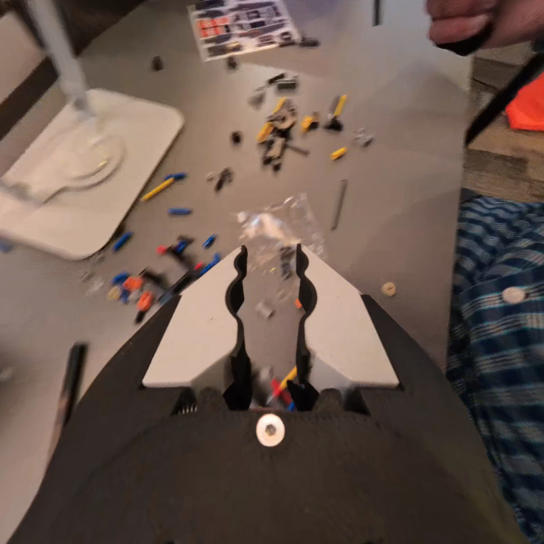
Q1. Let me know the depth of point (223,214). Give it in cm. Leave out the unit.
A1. 25.9

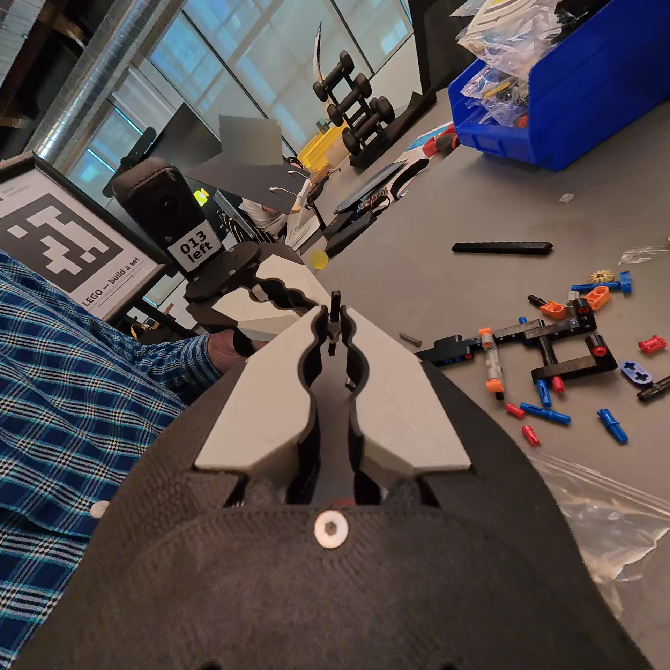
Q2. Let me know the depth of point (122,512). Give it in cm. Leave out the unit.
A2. 5.5

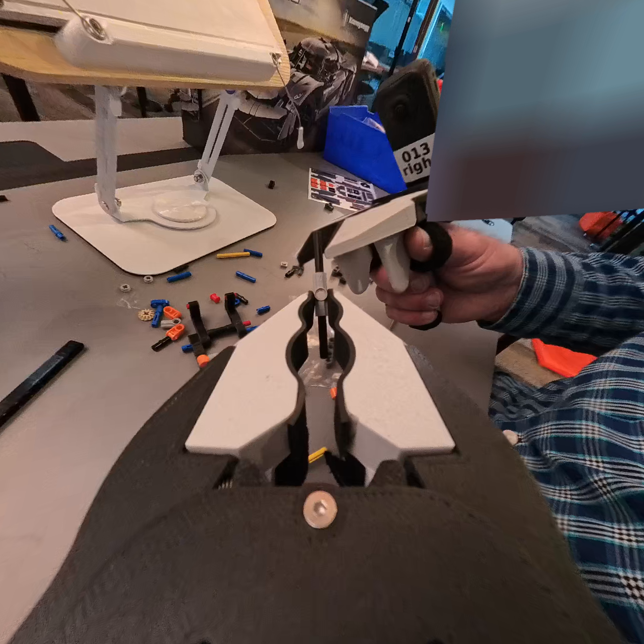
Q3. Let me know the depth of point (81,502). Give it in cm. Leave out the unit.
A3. 15.6

